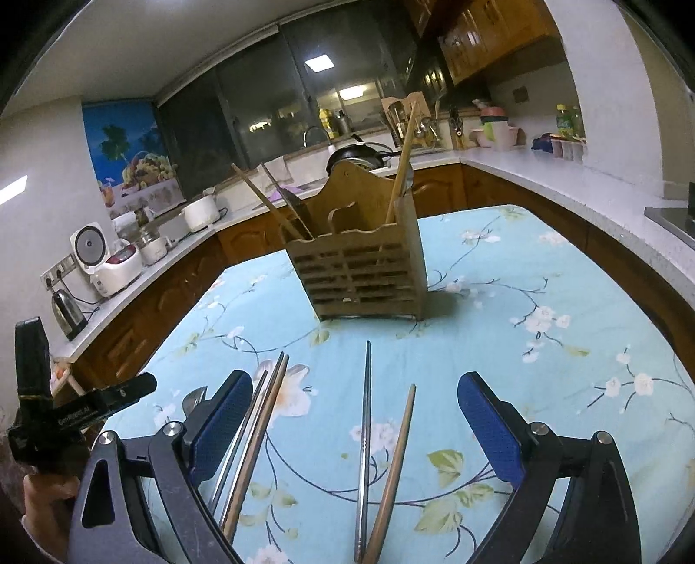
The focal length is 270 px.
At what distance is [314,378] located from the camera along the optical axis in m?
0.273

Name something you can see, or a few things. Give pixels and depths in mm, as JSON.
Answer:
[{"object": "steel chopstick", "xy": [365, 434], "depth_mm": 199}, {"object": "slatted wooden holder", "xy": [365, 273], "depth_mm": 295}, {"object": "wooden chopstick", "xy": [398, 447], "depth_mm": 181}]

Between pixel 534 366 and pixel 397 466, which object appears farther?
pixel 534 366

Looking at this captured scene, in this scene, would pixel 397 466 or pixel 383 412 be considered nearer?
pixel 397 466

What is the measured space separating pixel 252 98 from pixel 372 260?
7.086ft

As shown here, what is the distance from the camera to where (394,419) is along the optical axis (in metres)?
0.205

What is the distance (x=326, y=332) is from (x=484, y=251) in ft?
0.889

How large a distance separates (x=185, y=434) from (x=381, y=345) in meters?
0.236

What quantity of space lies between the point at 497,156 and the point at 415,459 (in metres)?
1.192

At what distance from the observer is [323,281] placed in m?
0.322

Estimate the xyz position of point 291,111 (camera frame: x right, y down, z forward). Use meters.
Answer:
(-0.463, -1.396, 1.620)

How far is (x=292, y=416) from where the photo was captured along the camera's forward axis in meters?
0.236

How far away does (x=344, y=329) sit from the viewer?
32.8 cm

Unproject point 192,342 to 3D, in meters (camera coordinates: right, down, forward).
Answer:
(-0.289, 0.080, 0.417)

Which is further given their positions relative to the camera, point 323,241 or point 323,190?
point 323,190

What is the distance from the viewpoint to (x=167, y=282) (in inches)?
41.89

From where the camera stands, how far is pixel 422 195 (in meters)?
1.226

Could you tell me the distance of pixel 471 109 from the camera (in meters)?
1.392
